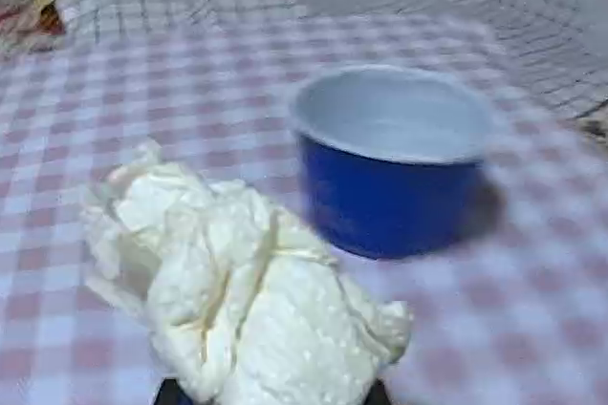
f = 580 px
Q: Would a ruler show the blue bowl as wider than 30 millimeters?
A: Yes
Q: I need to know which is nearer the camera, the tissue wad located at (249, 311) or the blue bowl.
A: The nearer one is the tissue wad.
